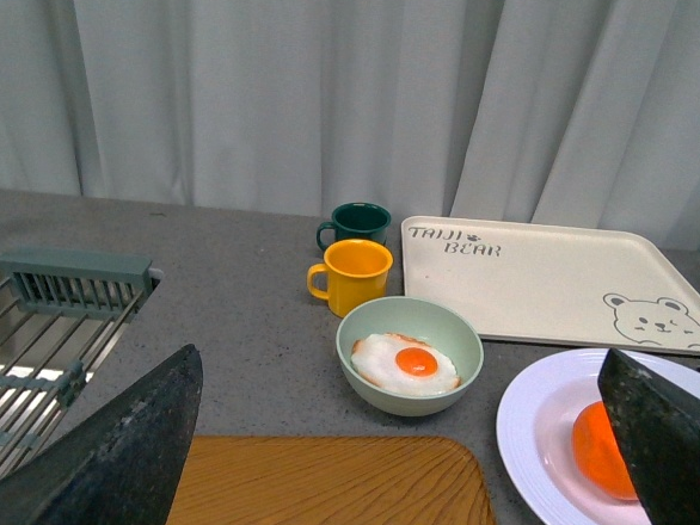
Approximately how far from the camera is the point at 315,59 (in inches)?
24.98

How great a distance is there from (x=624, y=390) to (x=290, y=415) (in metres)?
0.372

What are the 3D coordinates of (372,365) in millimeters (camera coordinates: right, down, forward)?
(21, 98, 449)

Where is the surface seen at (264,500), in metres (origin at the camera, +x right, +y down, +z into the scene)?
(-0.062, 0.175, 0.343)

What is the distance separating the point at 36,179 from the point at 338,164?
1.653ft

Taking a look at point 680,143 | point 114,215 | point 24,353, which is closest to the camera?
point 24,353

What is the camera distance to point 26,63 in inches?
26.71

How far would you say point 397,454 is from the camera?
385mm

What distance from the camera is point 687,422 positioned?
74 mm

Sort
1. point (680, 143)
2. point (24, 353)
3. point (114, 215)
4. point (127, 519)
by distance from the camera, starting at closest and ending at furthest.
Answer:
1. point (127, 519)
2. point (24, 353)
3. point (680, 143)
4. point (114, 215)

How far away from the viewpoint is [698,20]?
56.9 centimetres

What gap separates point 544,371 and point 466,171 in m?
0.333

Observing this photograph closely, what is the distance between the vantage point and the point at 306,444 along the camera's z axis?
387 millimetres

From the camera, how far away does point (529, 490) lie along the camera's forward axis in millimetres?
345

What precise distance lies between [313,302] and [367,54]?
33.2 centimetres

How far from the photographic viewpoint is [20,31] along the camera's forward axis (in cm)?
65.6

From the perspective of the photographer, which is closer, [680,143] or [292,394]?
[292,394]

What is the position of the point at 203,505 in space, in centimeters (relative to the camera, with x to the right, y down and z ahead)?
(-10.5, 17.5, 33.7)

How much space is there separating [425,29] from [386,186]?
220 millimetres

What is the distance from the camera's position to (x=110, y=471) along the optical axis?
0.067 meters

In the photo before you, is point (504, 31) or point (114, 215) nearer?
point (504, 31)

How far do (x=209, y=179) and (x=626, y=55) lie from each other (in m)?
0.593

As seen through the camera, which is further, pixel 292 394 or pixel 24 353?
pixel 24 353
